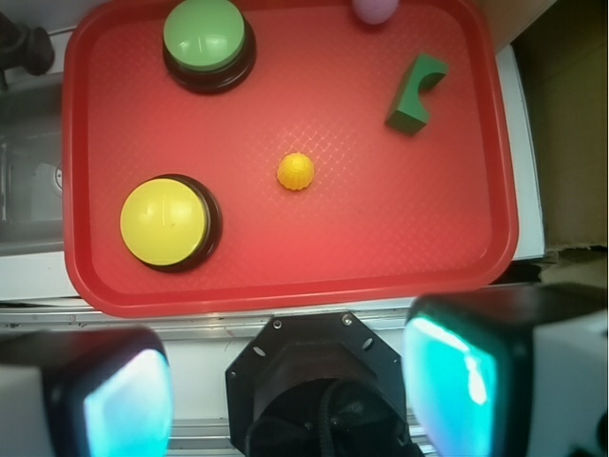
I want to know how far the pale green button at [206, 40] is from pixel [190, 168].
Roughly 11.1 cm

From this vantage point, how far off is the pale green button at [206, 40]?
Roughly 26.2 cm

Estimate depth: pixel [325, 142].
Roughly 29.0 cm

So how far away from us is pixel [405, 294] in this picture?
Roughly 27.4 cm

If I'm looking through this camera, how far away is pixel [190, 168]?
Roughly 28.9 cm

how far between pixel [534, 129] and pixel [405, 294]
Roughly 22.0 cm

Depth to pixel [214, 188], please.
Roughly 28.8 cm

